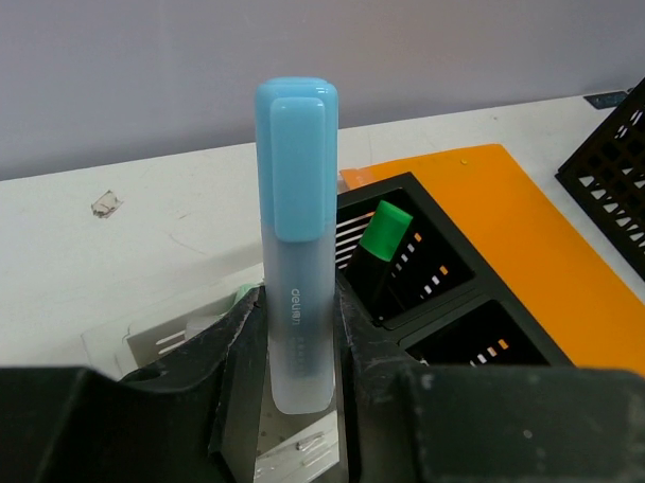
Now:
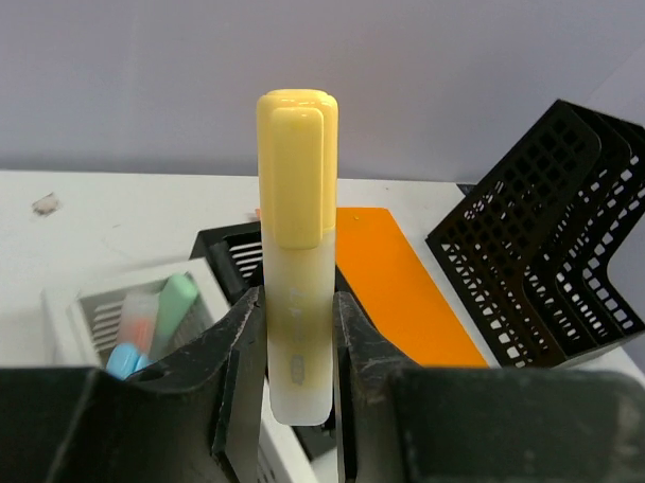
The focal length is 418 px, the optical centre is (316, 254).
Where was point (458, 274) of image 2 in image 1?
[609, 215]
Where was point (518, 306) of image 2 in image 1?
out of view
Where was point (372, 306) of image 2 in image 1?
[501, 273]
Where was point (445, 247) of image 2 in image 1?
[585, 181]
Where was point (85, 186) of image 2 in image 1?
[144, 176]
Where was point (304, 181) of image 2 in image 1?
moved
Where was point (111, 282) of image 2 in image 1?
[166, 308]
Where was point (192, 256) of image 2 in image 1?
hidden
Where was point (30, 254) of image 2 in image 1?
[95, 265]
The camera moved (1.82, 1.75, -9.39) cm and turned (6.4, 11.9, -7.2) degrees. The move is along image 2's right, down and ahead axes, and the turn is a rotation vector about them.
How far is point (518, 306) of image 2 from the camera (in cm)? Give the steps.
Match in image 1: out of view, so can't triangulate
Estimated depth ≈ 55.6 cm
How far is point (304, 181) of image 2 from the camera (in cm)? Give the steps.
Match in image 1: it moved, so can't triangulate
Estimated depth ≈ 12.2 cm
